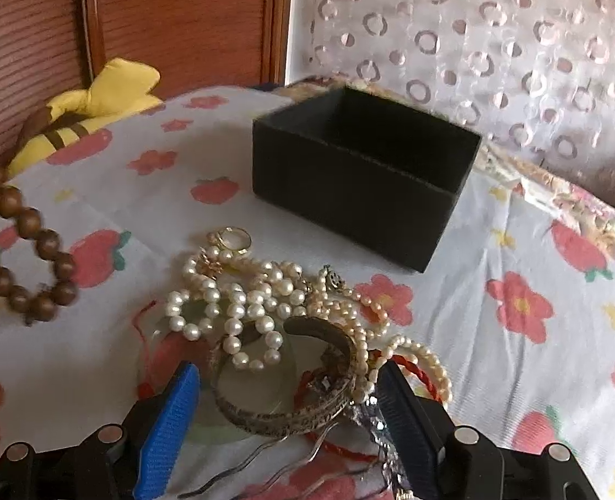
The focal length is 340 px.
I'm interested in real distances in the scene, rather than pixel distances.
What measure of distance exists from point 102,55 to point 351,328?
0.86m

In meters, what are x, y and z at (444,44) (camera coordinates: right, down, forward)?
(0.771, -1.162, 1.537)

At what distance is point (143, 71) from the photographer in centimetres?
53.7

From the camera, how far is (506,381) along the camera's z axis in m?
0.15

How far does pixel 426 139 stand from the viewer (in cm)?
25.9

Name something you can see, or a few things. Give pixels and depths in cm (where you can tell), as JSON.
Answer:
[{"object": "open black rectangular box", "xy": [361, 175], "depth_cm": 17.7}, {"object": "red twisted cord bracelet", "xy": [417, 372]}, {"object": "flower-printed white bedspread", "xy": [537, 351], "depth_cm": 16.1}, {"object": "engraved dull-metal cuff bangle", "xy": [290, 396]}]

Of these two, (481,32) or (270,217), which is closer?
(270,217)

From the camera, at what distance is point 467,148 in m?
0.24

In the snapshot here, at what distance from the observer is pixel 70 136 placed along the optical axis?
0.49m

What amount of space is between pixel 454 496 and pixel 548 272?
8.81 inches

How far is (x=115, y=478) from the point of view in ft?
0.17

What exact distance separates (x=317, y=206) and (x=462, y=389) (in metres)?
0.13

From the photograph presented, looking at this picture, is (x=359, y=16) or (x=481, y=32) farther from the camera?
(x=359, y=16)

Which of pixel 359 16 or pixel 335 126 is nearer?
pixel 335 126

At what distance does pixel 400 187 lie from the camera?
16.8cm

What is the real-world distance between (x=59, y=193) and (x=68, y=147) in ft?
0.33

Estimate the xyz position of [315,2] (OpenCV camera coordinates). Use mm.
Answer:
(75, -1572, 1732)

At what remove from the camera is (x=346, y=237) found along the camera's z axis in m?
0.21
